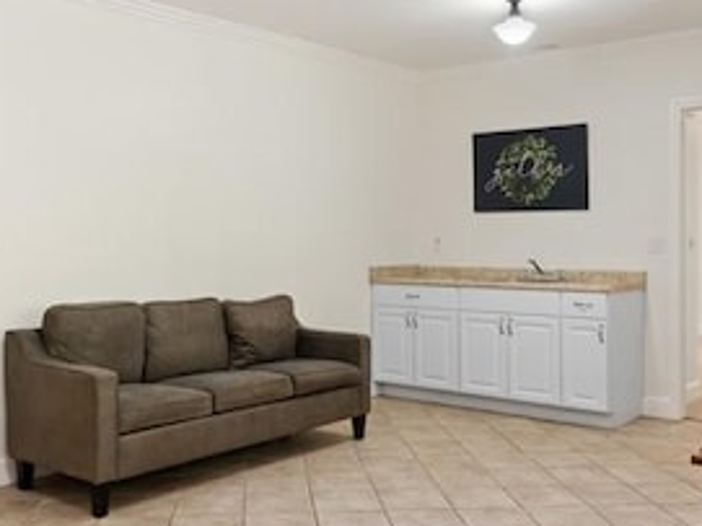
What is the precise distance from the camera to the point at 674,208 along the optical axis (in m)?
5.52

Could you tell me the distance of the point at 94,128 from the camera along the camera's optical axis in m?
4.38

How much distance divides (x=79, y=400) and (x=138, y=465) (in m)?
0.39

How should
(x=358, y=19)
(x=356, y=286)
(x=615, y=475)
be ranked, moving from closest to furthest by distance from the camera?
(x=615, y=475), (x=358, y=19), (x=356, y=286)

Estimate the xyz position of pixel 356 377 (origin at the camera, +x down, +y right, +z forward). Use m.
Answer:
(0.66, 0.02, 4.83)

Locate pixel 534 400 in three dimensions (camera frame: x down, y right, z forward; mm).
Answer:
(897, 1197, 5470)

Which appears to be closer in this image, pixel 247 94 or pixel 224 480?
pixel 224 480

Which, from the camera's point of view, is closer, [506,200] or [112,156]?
[112,156]

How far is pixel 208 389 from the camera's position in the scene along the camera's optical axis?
402 centimetres

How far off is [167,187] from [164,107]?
47 centimetres

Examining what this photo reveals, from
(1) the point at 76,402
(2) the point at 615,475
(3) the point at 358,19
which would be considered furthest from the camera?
(3) the point at 358,19

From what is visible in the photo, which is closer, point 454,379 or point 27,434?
point 27,434

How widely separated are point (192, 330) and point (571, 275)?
2822 mm

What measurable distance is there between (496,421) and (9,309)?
3146 millimetres

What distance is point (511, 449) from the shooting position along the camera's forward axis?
4.77 metres

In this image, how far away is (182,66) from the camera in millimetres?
4864

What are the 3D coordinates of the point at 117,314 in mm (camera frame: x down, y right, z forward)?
(265, -1206, 4192)

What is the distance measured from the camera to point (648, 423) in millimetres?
5479

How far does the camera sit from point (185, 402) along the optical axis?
383cm

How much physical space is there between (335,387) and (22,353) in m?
1.72

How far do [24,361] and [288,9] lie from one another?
2.49 metres

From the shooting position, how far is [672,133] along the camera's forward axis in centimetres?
552

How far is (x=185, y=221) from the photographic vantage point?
16.1ft
